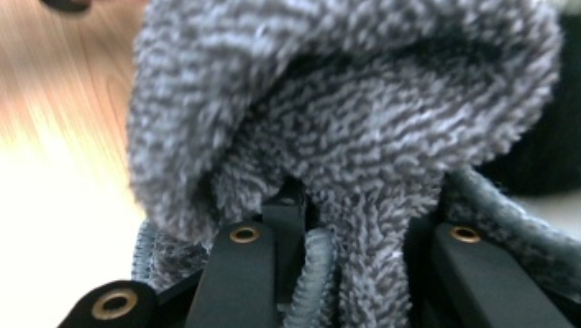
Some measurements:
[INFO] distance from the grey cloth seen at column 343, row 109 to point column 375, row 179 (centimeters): 1.6
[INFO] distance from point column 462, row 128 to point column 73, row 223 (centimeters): 18.1
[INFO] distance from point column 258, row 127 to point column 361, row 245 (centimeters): 3.3
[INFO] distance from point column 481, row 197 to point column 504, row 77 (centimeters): 2.8
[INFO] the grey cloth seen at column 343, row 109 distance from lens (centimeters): 7.0
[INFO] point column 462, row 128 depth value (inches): 2.6
